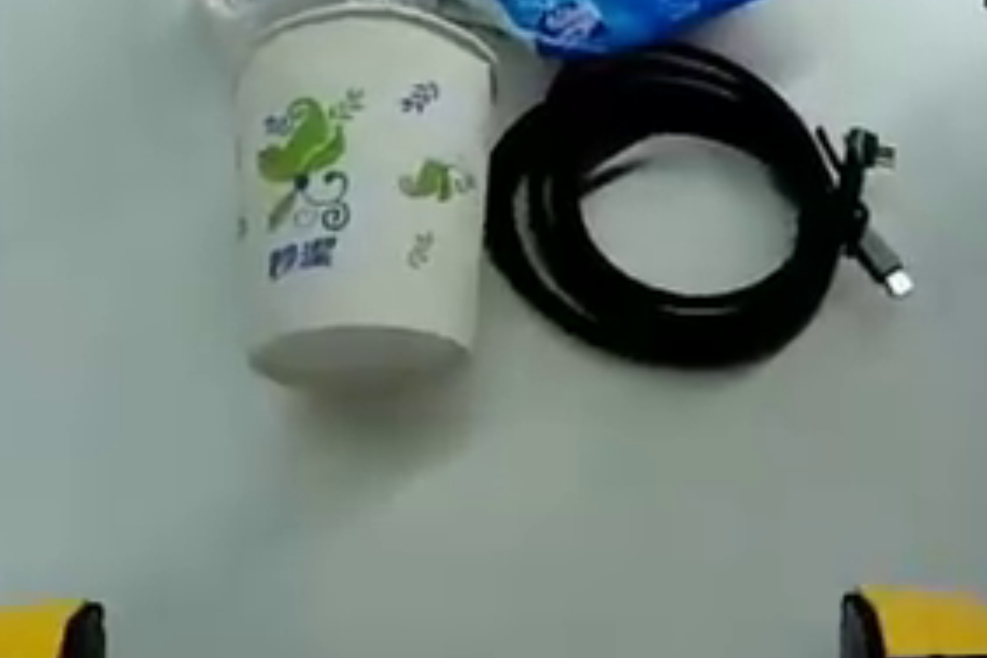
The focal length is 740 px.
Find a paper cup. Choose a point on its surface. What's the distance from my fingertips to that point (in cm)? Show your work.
Where the fingertips would meet: pixel (459, 567), depth ≈ 12.4 cm
Paper cup: pixel (362, 99), depth ≈ 16.3 cm
Forward = object depth - fingertip depth = 16.3 - 12.4 = 3.9 cm
Right of the fingertips ≈ -2.3 cm
Down from the fingertips ≈ -9.2 cm
Distance = √(forward² + right² + down²) = √(3.9² + (-2.3)² + (-9.2)²) = 10.3 cm
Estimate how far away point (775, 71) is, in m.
0.253
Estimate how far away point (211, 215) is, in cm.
22.3
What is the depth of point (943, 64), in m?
0.259
